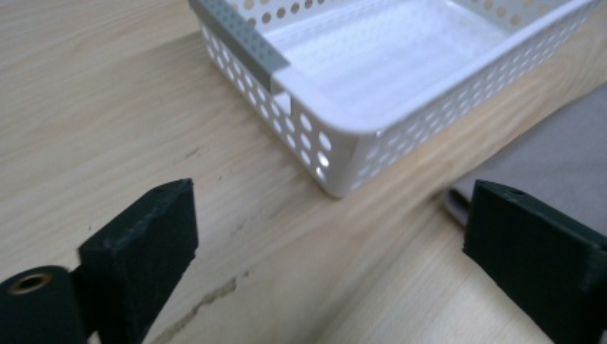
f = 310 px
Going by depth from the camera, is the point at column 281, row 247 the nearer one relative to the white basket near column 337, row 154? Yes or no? No
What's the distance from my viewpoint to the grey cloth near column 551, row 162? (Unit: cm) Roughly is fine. The grey cloth near column 551, row 162 sits about 19cm away.
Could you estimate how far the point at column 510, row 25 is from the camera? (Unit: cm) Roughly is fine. I'd estimate 27cm.
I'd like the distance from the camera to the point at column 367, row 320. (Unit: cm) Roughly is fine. Close to 15cm.
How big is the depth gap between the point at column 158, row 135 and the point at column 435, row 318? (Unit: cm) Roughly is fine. Approximately 5cm.
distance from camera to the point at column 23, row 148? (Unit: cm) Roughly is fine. About 19cm from the camera.
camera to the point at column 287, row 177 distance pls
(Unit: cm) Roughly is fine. I'd estimate 19cm.
